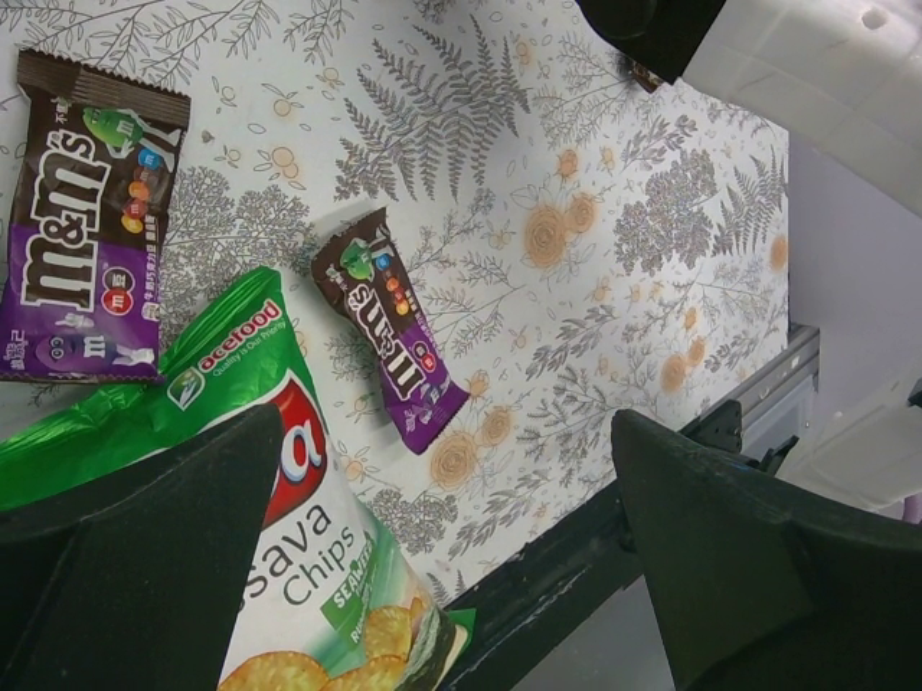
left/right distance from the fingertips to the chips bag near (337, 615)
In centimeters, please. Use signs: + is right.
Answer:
-4.9
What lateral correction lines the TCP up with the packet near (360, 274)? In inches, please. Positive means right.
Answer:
-1.9
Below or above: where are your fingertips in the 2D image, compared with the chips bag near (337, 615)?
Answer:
above
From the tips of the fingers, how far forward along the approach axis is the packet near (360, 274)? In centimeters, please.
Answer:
14.5
